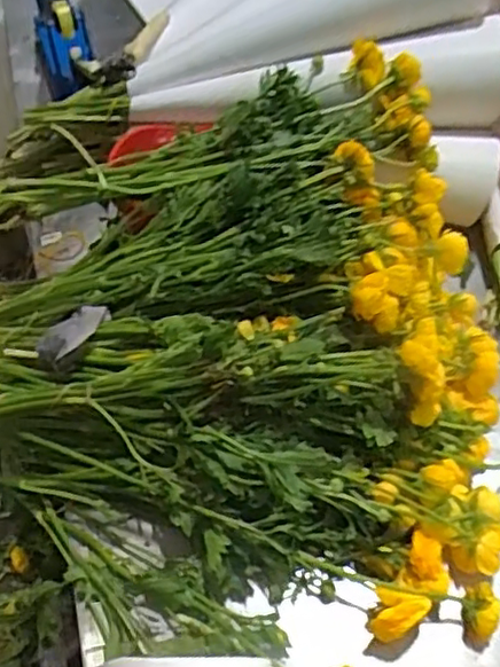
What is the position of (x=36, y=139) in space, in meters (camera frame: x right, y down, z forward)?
(-0.248, -0.225, 0.850)

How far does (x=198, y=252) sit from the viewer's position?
0.669m

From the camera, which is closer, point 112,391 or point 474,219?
point 112,391

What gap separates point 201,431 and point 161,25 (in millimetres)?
599

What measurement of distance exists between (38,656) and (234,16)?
42.45 inches

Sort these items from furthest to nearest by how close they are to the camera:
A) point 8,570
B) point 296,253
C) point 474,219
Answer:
point 8,570
point 474,219
point 296,253

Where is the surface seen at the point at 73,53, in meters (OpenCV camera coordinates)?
(-0.228, -0.362, 0.951)

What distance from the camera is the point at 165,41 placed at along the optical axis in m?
0.908

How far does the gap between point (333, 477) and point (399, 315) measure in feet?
0.494

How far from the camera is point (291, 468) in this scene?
558 mm

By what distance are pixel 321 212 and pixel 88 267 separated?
0.236 meters

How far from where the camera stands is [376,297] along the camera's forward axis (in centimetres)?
58.4

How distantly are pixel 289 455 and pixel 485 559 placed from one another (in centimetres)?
17.0

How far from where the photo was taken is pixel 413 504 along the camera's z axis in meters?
0.573

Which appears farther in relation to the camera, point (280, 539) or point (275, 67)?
point (275, 67)

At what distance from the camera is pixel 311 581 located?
585 millimetres

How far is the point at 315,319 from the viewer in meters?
0.622

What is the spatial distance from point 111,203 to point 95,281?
8.9 centimetres

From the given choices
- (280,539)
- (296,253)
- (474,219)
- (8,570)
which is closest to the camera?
(280,539)

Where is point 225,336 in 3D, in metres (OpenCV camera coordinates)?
(-0.020, 0.003, 0.581)

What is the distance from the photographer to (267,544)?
0.567 metres

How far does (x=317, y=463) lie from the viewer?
0.561 meters

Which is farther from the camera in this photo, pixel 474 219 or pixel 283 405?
pixel 474 219
